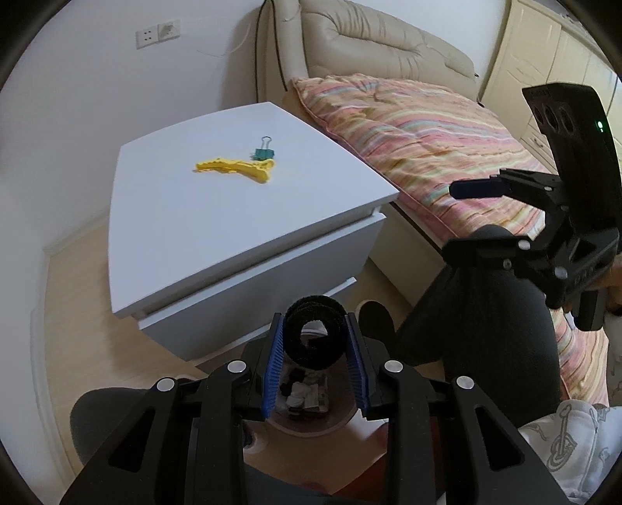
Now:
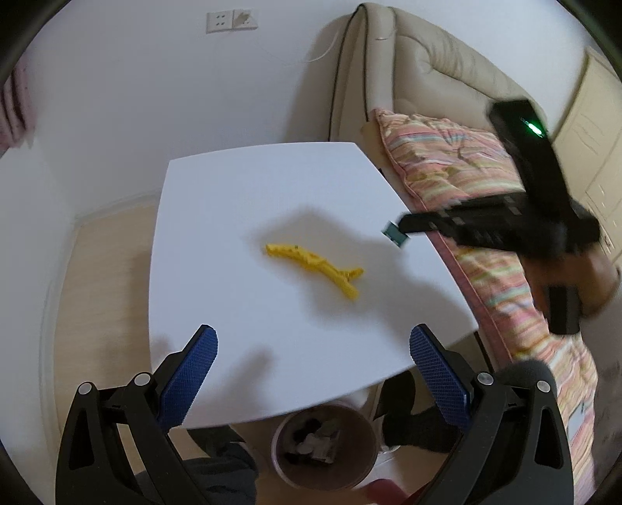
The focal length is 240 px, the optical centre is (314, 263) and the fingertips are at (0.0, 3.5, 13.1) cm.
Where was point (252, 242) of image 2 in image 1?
[187, 168]
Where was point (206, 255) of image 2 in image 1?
[153, 184]
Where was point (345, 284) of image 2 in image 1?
[258, 171]
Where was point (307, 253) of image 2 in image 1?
[227, 160]
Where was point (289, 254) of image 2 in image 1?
[213, 165]
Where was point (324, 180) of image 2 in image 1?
[244, 126]
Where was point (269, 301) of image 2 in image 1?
[200, 196]
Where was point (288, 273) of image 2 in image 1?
[214, 178]
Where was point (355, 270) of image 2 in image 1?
[267, 162]
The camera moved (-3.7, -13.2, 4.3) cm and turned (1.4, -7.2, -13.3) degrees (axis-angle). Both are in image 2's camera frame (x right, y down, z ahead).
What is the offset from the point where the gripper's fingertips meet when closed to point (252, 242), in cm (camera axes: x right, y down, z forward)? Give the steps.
Same point in image 1: (187, 168)
Lens distortion: too large to triangulate
Depth: about 25.5 cm
Right of the camera: about -6.8 cm
Down from the camera: about -2.2 cm
From the fingertips = (right, down, depth) - fingertips = (-6.8, -2.2, 25.5) - (0.0, 3.5, 13.1) = (-6.8, -5.7, 12.4) cm
Between the fingers? no
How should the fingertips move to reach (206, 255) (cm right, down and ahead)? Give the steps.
Same point in image 1: (153, 184)
Lens distortion: too large to triangulate
Depth: about 23.8 cm
Right of the camera: about -11.5 cm
Down from the camera: about -0.8 cm
From the fingertips = (right, down, depth) - fingertips = (-11.5, -0.8, 23.8) - (0.0, 3.5, 13.1) = (-11.5, -4.3, 10.7) cm
Between the fingers? no
